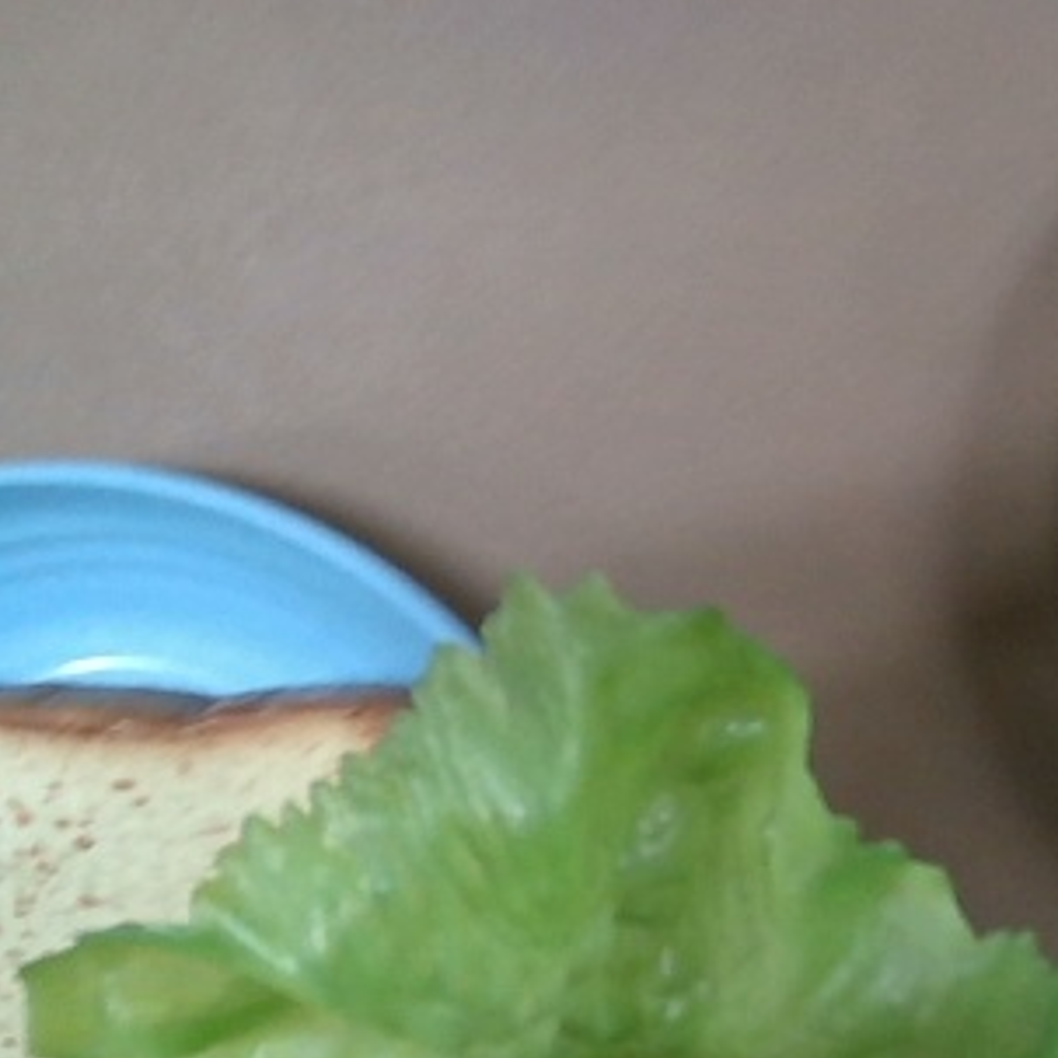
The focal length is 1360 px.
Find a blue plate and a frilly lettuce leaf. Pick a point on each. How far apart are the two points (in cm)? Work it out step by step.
Blue plate: pixel (19, 570), depth ≈ 26.1 cm
Frilly lettuce leaf: pixel (588, 867), depth ≈ 15.4 cm
Offset in the image plane ≈ 12.7 cm
Depth offset = 26.1 - 15.4 = 10.7 cm
Total distance = √(offset in the image plane² + depth offset²) = √(12.7² + 10.7²) = 16.6 cm
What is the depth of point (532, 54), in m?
0.253
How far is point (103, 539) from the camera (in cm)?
25.7
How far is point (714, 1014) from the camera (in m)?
0.150
